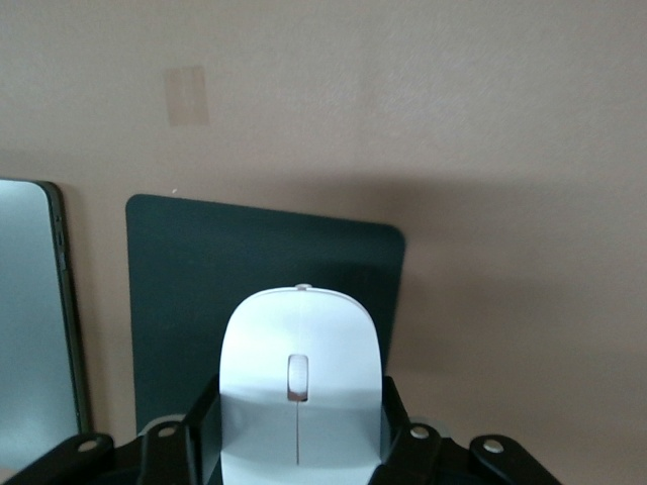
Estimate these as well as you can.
**Question:** how far away is the white mouse located at (300,389) from the camera in this shot
Options: 44.0 cm | 13.5 cm | 79.3 cm | 24.4 cm
**Answer:** 13.5 cm

**Question:** So is the spot at (104,410) further from the camera than 40 cm, would you say?
Options: No | Yes
**Answer:** No

**Question:** What's the camera's distance to the flat black mat located at (203,273)?
Options: 62.2 cm | 38.0 cm | 101.9 cm | 23.2 cm
**Answer:** 23.2 cm

**Question:** Identify whichever of the spot at (434,312) and the spot at (41,432) lies farther from the camera.
Options: the spot at (41,432) | the spot at (434,312)
**Answer:** the spot at (41,432)

**Question:** How far is the spot at (182,414) from where the picture was taken?
Options: 7.8 cm | 26.2 cm | 14.3 cm | 4.2 cm
**Answer:** 26.2 cm

**Question:** The spot at (16,404) is it farther from camera than the spot at (372,35)?
Options: Yes | No
**Answer:** Yes

**Question:** Check whether the distance from the camera to the spot at (233,272) is below 9.9 cm.
Options: No | Yes
**Answer:** No

**Question:** Please give distance of the spot at (16,404) from the flat black mat located at (203,273).
Options: 17.6 cm | 25.4 cm | 36.7 cm
**Answer:** 17.6 cm

